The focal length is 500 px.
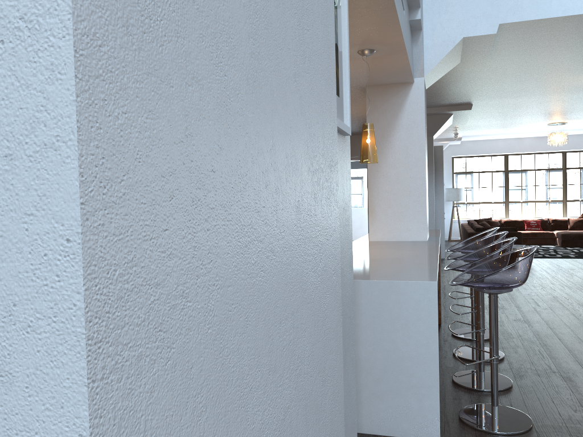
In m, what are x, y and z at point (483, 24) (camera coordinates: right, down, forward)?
(1.90, -1.91, 4.99)

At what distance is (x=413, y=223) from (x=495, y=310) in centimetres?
241

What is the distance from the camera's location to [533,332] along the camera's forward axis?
481cm

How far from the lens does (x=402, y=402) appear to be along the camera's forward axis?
2.75 meters

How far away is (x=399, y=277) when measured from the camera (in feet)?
9.27

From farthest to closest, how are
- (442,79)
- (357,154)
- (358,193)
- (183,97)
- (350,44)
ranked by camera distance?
(358,193), (357,154), (442,79), (350,44), (183,97)

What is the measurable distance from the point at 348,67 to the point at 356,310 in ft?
5.59

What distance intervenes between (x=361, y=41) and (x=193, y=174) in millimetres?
3761

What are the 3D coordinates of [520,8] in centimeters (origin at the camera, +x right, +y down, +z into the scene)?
(222, -203, 489)

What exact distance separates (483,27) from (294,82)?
16.8ft

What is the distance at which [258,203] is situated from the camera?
0.45m

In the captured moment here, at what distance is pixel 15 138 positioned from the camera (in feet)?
0.78

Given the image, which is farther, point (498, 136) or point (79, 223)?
point (498, 136)

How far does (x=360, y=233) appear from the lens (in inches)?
637

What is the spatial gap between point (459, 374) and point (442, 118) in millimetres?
7047

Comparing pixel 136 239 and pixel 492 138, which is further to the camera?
pixel 492 138

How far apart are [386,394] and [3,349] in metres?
2.76

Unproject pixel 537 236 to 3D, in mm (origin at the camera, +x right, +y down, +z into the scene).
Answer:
(6407, 481, 13138)

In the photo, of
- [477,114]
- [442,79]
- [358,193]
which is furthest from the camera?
[358,193]

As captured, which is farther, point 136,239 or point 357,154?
point 357,154

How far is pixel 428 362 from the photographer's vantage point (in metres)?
2.70

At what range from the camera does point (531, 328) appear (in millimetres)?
4936

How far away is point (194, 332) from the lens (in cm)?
33
